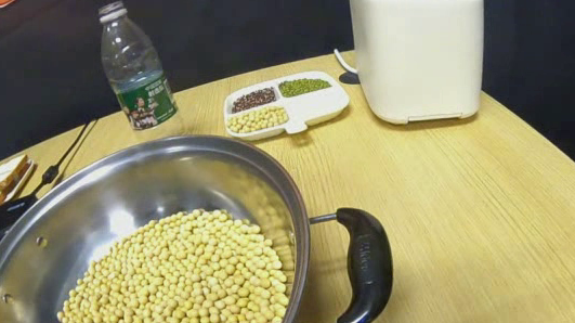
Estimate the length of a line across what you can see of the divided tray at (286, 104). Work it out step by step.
Actual span ~ 15.6 cm
Edges: (224, 121), (344, 91)
Span in the image = sqrt((344 - 224)**2 + (121 - 91)**2) = 124 px
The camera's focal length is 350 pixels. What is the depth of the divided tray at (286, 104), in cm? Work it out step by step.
Distance = focal length * actual span / span in the image = 350 * 15.6 / 124 = 44.0 cm
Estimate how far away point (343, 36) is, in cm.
63.5
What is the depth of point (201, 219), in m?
0.27
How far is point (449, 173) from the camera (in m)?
0.29
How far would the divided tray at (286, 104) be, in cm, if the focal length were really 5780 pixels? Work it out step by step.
Distance = focal length * actual span / span in the image = 5780 * 15.6 / 124 = 727.2 cm
